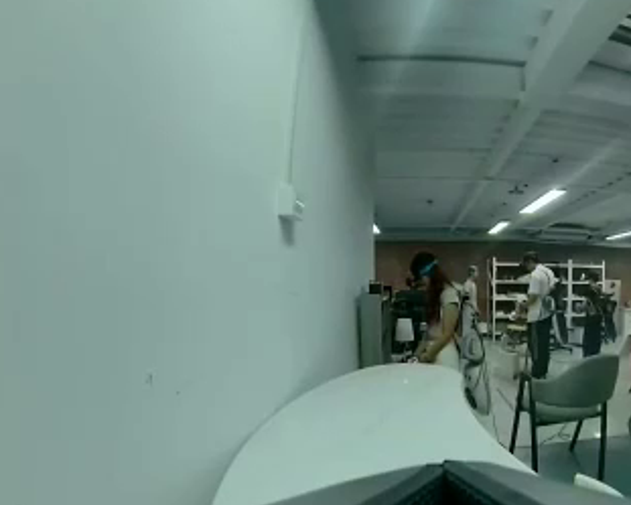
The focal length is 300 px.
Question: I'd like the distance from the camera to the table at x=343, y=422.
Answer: 71.1 cm

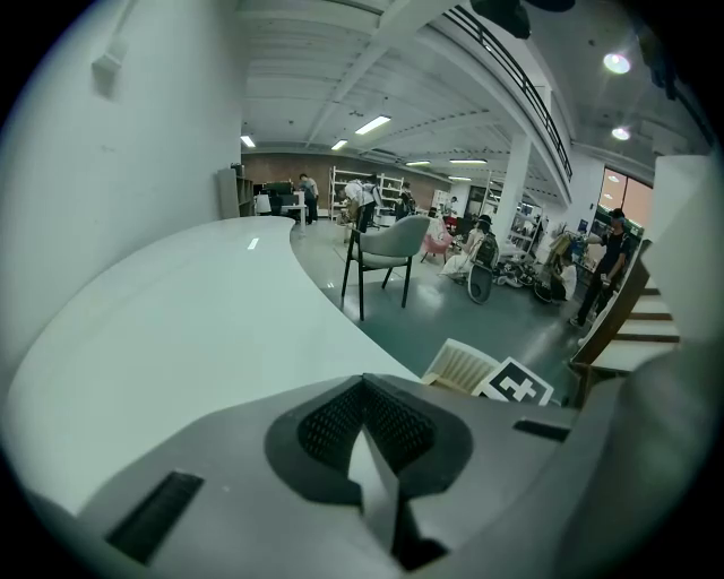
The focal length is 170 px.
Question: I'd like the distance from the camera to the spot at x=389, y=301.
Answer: 154.5 cm

